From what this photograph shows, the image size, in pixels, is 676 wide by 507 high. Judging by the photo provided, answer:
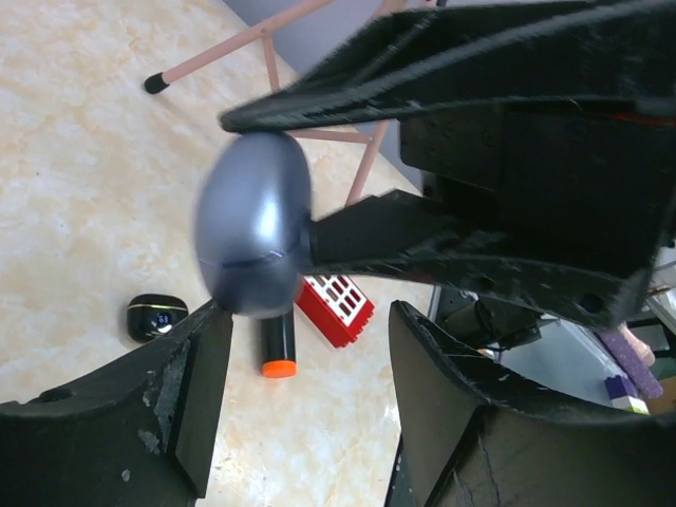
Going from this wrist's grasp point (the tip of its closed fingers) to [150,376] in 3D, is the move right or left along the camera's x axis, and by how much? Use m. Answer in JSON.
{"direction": "left", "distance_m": 0.024}

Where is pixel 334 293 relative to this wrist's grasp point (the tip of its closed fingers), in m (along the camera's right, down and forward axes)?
(0.005, 0.025, 0.366)

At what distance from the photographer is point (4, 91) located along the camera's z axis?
405 millimetres

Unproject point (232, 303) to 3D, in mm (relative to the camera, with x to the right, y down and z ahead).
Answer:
(-28, 13, 118)

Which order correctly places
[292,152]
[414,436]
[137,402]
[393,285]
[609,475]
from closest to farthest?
[609,475]
[137,402]
[414,436]
[292,152]
[393,285]

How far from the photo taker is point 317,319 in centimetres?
51.4

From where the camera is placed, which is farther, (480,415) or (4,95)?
(4,95)

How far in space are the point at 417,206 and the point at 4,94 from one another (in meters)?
0.428

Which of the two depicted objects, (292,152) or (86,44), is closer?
(292,152)

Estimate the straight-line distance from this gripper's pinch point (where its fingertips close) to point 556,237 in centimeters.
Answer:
8.6

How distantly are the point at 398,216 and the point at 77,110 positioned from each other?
0.417 m

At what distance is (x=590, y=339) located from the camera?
0.980 meters

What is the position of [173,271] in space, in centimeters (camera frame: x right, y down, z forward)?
(-16.0, 1.8, 43.4)

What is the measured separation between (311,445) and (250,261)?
1.247 ft

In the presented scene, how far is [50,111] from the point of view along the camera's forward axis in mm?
427

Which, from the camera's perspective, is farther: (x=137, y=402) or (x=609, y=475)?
(x=137, y=402)

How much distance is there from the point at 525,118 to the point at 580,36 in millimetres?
38

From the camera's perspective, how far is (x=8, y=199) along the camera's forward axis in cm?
36.4

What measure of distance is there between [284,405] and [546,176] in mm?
363

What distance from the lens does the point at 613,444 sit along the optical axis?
0.147 ft

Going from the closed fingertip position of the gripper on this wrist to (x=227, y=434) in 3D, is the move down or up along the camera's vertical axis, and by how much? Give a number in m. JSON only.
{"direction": "down", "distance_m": 0.140}

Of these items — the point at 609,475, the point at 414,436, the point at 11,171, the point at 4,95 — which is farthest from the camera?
the point at 4,95

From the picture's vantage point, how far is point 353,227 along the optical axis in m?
0.173

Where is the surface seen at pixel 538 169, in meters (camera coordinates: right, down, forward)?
(0.064, -0.027, 0.151)

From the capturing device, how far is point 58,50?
467mm

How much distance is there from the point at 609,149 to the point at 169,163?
0.453m

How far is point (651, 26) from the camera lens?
104 mm
